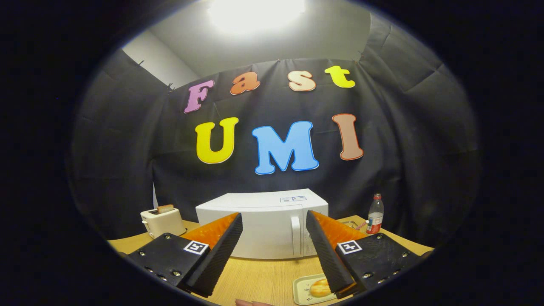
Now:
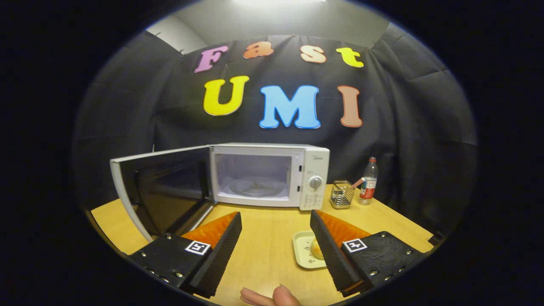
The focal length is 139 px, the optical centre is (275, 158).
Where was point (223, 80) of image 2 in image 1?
[213, 124]
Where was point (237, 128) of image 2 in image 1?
[234, 176]
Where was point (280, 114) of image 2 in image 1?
[275, 158]
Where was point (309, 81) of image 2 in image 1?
[301, 115]
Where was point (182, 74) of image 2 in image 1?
[172, 114]
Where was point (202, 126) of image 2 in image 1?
[198, 173]
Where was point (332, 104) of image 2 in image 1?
[328, 138]
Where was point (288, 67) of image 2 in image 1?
[277, 101]
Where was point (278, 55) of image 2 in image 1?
[265, 88]
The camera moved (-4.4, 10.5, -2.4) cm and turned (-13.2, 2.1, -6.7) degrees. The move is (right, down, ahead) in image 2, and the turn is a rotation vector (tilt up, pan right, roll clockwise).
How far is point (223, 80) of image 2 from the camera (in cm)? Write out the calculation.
Same point in image 1: (213, 124)
Lens distortion: too large to triangulate
Estimated depth ~ 74.0 cm
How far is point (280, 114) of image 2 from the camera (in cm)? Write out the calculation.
Same point in image 1: (275, 158)
Lens distortion: too large to triangulate
Estimated depth ~ 74.8 cm
